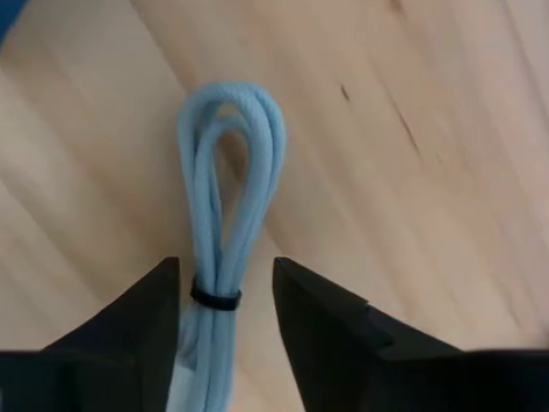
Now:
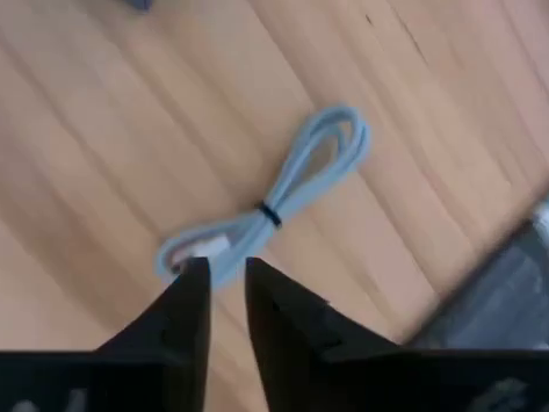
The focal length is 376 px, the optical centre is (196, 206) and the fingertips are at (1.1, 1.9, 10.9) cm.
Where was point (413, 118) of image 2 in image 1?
[395, 233]
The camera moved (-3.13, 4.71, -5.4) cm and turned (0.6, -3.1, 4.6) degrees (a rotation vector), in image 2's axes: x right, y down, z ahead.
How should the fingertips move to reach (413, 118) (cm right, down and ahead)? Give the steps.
Match in image 1: (395, 233)
Lens distortion: small
Without the rotation = (395, 233) rotated by (-0.6, 3.1, -4.6) degrees = (424, 220)
Parallax in y = 220 - 118 = 102 px
Pixels from centre = 220 - 206 = 14 px
Depth = (focal length * move down - pixels from centre * move ahead) / parallax = (376 * 4.71 - 14 * (-5.4)) / 102 = (1770.96 - (-75.6)) / 102 = 1846.56 / 102 = 18.1 cm
Right of the camera ≈ 10.6 cm
Down from the camera ≈ -4.3 cm
From the fingertips = (right, down, depth) - fingertips = (10.6, -4.3, 18.1) - (1.1, 1.9, 10.9) = (9.5, -6.2, 7.2) cm
Would the fingertips close on that exact spot? no
